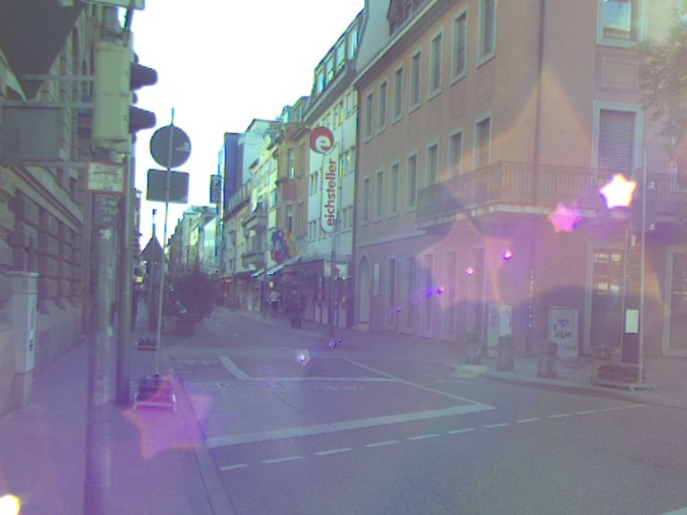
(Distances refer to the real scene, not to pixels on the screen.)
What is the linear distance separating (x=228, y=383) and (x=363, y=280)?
25940mm

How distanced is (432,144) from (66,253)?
1285cm

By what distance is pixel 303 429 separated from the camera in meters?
10.3

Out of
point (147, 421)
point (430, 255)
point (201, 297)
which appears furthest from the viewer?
point (201, 297)

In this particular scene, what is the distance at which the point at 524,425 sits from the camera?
10.6 metres

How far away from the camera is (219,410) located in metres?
12.0

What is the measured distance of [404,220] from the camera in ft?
109

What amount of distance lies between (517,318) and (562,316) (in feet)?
3.91

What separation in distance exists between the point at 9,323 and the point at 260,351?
41.6 feet

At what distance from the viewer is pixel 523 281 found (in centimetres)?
2329

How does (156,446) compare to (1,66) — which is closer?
(1,66)

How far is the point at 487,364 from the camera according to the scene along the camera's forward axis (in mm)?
20204

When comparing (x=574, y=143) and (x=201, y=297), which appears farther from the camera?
(x=201, y=297)

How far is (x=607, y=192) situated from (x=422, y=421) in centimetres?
1476

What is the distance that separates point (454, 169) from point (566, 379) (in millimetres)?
12754

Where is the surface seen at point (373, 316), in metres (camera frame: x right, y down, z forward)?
(1.30, 2.44, 37.26)

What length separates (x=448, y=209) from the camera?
2844 cm

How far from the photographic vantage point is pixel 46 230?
56.6 feet

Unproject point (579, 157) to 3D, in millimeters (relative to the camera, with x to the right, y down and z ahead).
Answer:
(6353, -2552, 23818)

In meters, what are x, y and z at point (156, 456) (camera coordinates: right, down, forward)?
(-1.75, 1.79, 8.22)

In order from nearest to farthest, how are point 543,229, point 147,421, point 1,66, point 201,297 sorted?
point 1,66 → point 147,421 → point 543,229 → point 201,297

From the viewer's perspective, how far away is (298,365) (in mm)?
19278
